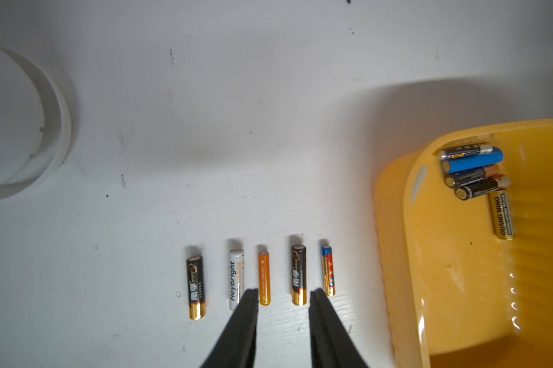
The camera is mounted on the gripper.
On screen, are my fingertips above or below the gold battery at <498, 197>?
below
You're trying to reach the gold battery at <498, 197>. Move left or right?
right
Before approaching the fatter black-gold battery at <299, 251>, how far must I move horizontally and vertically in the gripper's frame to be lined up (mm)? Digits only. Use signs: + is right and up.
[12, -52]
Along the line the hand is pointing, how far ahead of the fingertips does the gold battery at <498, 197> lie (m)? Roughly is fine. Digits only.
0.12
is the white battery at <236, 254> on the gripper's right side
no
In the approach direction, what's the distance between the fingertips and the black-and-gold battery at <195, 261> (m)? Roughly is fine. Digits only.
0.07
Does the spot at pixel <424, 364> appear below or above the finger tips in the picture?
below
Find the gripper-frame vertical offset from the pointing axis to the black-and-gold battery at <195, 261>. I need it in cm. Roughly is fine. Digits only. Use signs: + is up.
-5
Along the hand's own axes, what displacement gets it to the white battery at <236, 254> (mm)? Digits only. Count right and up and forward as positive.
[-45, -51, 75]
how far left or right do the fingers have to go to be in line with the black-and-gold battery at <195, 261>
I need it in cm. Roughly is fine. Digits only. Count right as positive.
-8
